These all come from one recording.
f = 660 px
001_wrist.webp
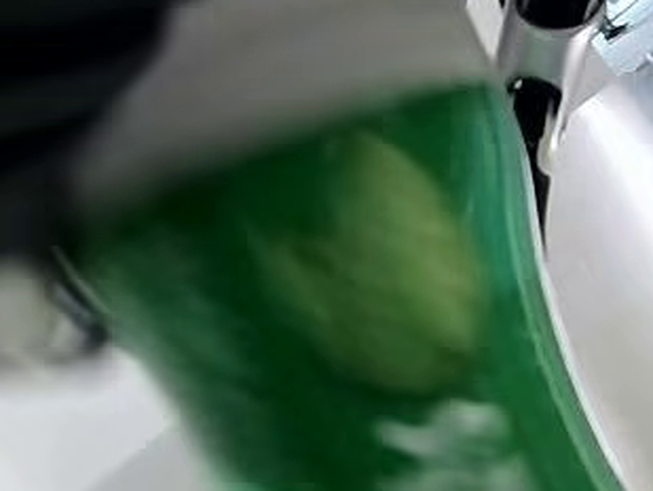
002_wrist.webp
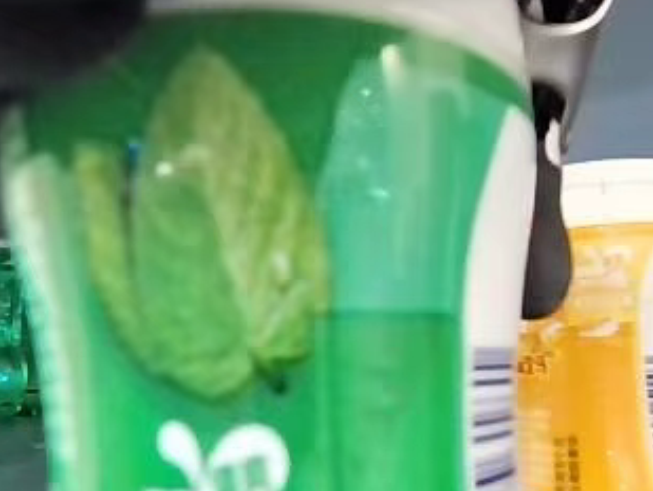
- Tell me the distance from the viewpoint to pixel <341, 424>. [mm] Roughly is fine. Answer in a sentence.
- Relative to the camera, pixel <341, 424> sits at a depth of 51 millimetres.
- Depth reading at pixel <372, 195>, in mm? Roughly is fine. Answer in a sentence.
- From the viewpoint of this photo, pixel <372, 195> is 54 millimetres away.
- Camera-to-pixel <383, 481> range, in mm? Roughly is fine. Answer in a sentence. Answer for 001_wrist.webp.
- The estimated depth of pixel <383, 481> from the camera is 92 millimetres.
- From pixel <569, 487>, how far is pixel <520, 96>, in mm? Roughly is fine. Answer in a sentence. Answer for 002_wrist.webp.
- A string stretched from pixel <569, 487> to pixel <520, 96> would measure 118 millimetres.
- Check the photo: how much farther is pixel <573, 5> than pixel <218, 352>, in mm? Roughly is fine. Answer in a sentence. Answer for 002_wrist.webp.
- Behind pixel <218, 352>, at a greater camera distance, sits pixel <573, 5>, by 34 millimetres.
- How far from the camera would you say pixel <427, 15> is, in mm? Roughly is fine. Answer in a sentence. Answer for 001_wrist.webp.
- The camera sees pixel <427, 15> at a depth of 82 millimetres.
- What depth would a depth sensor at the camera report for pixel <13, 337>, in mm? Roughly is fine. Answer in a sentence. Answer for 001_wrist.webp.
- The photo places pixel <13, 337> at a depth of 94 millimetres.
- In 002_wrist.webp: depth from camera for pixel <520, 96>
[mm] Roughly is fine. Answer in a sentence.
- The z-distance from the camera to pixel <520, 96> is 64 millimetres.
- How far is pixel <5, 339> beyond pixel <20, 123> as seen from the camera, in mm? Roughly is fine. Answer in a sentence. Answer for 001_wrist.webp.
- The depth of pixel <5, 339> exceeds that of pixel <20, 123> by 27 millimetres.
